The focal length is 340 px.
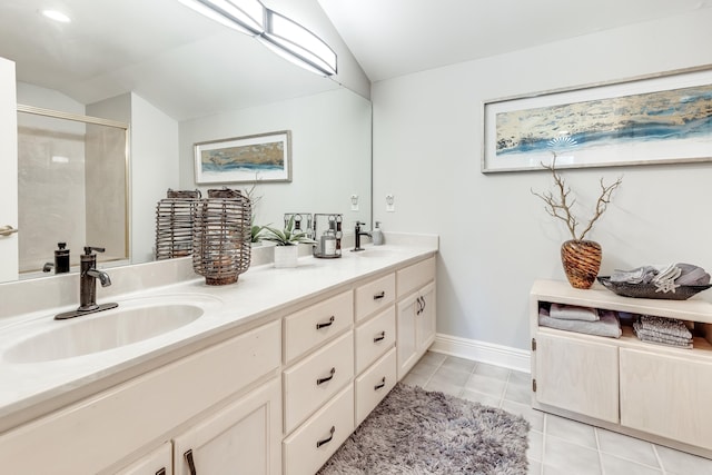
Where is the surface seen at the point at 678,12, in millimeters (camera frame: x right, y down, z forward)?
(1673, -1167, 1753)

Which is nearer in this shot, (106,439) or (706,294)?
(106,439)

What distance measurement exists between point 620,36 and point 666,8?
8.0 inches

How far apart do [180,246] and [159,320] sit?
361mm

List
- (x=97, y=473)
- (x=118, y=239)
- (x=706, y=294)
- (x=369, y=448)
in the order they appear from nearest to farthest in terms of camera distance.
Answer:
(x=97, y=473) → (x=118, y=239) → (x=369, y=448) → (x=706, y=294)

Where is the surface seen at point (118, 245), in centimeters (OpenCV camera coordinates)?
(-84, 3, 119)

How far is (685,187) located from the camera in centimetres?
177

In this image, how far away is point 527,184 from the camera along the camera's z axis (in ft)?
7.10

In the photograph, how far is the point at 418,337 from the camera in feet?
7.14

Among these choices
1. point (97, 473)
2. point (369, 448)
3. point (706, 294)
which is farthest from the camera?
point (706, 294)

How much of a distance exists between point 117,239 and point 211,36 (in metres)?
1.00

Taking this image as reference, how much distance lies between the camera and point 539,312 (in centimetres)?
184

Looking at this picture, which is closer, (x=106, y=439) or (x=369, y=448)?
(x=106, y=439)

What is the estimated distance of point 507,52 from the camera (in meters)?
2.19

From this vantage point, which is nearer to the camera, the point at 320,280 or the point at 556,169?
the point at 320,280

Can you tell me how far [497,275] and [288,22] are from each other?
6.52 ft

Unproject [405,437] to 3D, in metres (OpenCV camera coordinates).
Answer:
(0.23, 0.93, 1.56)

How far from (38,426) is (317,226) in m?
1.74

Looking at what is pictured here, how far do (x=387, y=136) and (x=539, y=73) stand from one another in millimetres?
1072

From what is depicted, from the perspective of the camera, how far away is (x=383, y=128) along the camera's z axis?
2676 mm

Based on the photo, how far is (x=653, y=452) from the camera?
150 cm

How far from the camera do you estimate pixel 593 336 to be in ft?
5.40

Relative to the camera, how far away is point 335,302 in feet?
4.43
